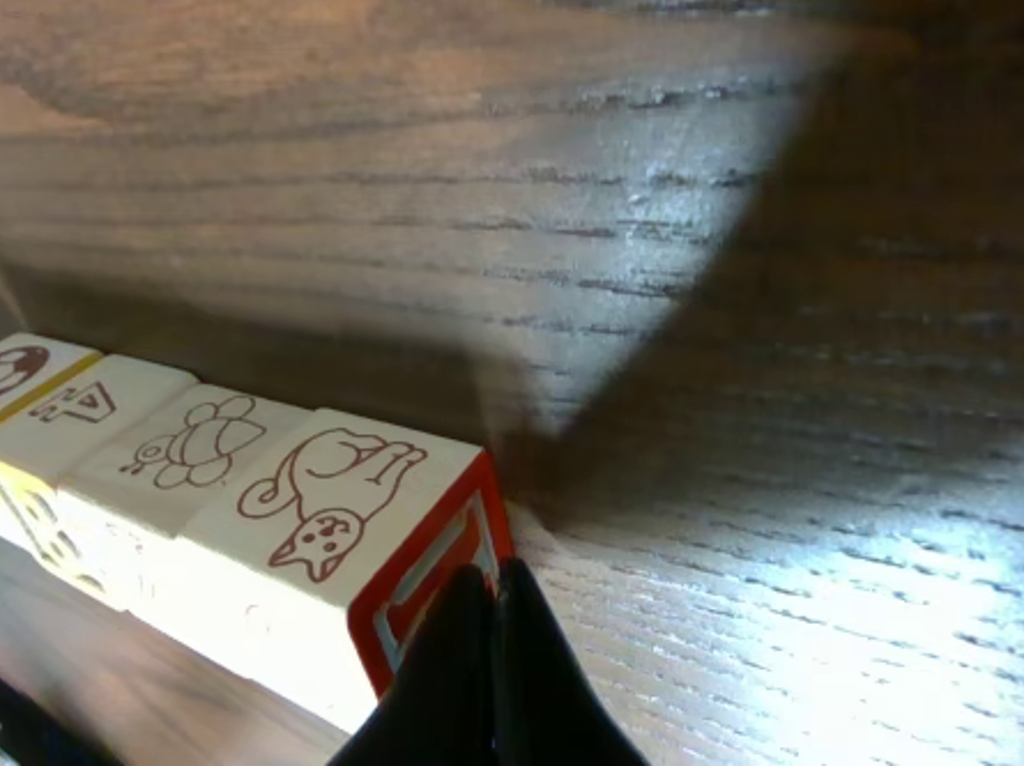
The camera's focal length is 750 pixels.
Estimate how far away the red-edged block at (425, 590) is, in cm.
9.7
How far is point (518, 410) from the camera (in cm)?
9.1
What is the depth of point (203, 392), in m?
0.13
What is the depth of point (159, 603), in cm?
11.1
